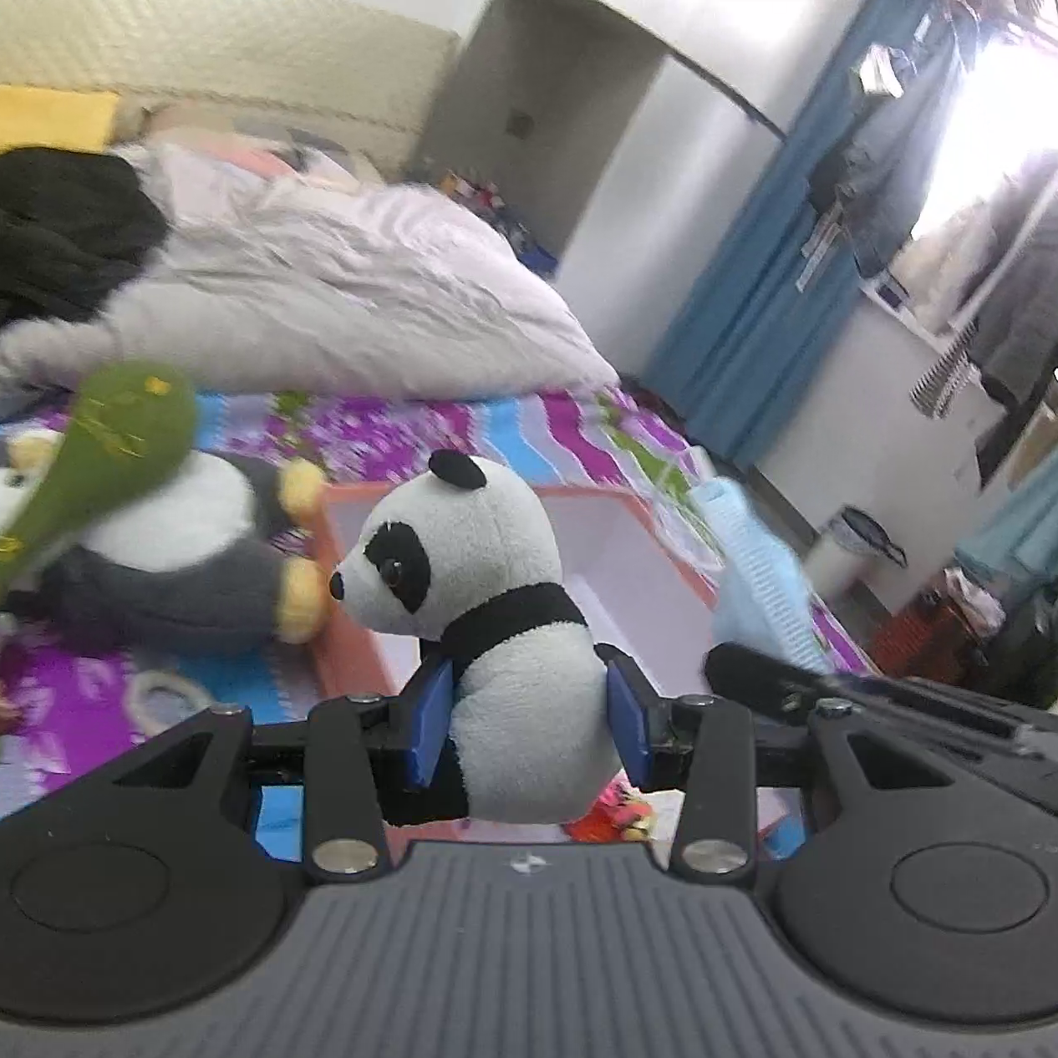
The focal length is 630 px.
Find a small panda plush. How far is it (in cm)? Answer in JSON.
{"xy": [455, 560], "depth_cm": 15.1}
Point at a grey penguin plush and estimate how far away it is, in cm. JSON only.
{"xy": [181, 571], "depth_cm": 35.7}
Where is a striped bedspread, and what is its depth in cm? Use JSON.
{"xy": [599, 439], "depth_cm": 92.1}
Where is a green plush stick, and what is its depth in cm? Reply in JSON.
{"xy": [135, 413], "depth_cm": 35.6}
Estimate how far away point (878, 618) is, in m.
2.063
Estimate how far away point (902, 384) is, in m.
1.969
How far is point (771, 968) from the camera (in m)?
0.043
